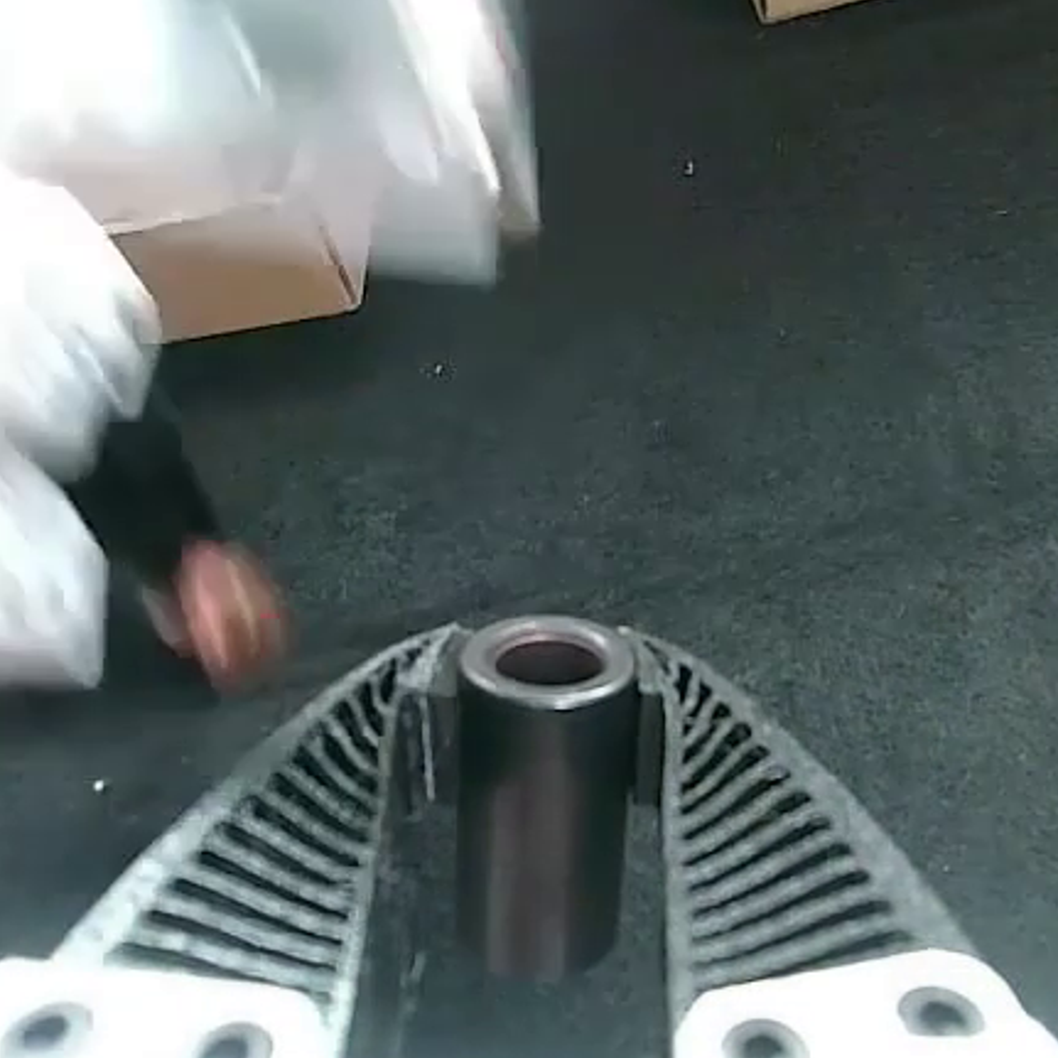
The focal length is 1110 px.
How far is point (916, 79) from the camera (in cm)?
31.7
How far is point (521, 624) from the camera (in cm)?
13.1
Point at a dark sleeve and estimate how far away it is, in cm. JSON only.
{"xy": [546, 781], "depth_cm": 12.0}
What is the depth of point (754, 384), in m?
0.27
